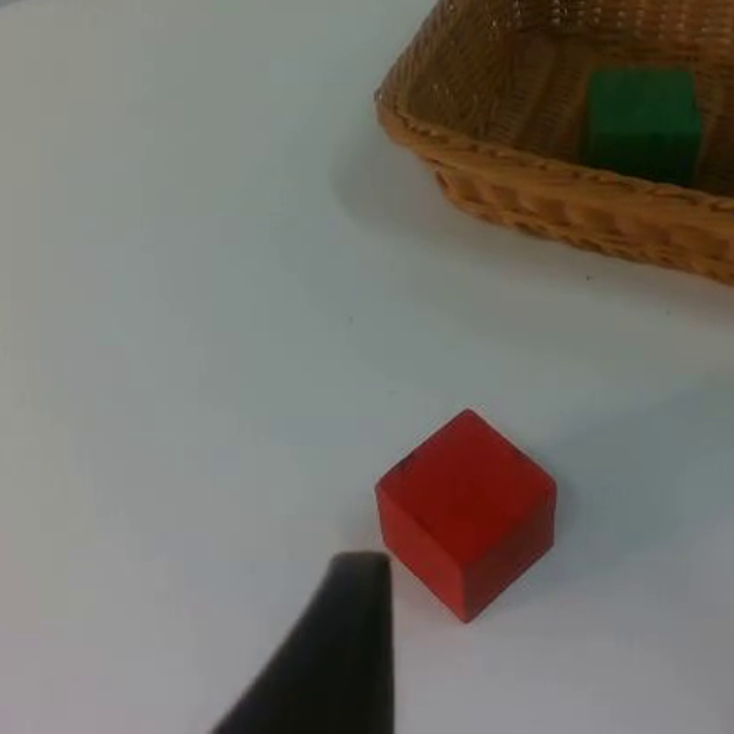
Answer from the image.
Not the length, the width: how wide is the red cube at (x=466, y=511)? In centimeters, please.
6 cm.
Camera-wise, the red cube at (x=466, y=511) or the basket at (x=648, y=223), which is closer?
The red cube.
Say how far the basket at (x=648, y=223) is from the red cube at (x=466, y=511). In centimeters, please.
17 cm.
